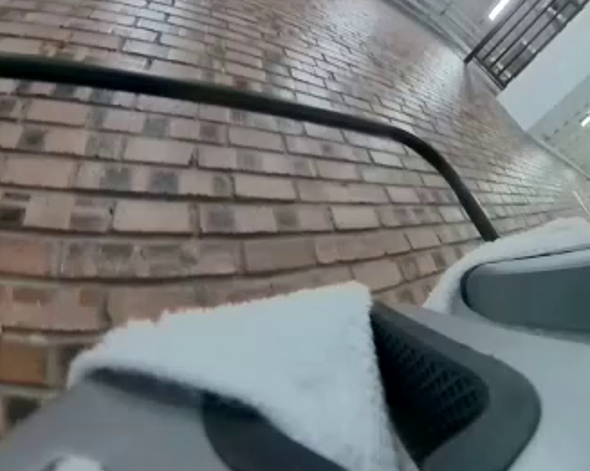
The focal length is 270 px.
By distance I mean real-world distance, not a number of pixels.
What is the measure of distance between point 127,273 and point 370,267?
0.382 meters

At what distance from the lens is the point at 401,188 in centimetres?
65.1

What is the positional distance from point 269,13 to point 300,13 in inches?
9.06

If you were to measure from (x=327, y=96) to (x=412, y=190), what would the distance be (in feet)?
1.217

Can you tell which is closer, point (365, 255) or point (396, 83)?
point (365, 255)

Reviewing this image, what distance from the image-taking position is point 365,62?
1008 mm

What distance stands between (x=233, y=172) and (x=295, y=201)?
0.394 ft

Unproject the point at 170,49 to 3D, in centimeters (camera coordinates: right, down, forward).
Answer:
(-31.8, -41.6, 54.5)

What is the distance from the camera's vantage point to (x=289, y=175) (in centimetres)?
52.1

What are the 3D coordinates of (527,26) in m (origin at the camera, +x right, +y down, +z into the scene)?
(2.996, -2.683, 2.034)

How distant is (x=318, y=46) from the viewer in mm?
877

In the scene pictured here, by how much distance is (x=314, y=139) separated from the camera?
1.974 ft

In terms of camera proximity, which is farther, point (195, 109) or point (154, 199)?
point (195, 109)

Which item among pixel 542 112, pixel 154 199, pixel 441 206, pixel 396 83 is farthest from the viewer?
pixel 542 112

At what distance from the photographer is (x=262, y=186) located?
484 mm

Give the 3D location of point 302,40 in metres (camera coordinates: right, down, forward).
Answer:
(-0.003, -0.708, 0.844)

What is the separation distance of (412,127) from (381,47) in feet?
2.505

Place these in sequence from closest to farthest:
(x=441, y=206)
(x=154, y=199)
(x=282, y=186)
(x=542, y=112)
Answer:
(x=154, y=199), (x=282, y=186), (x=441, y=206), (x=542, y=112)

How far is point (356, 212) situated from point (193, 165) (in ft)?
1.050

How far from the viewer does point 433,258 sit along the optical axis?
1.888ft

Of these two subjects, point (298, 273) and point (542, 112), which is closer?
point (298, 273)

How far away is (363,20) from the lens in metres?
1.401

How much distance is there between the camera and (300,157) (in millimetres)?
557
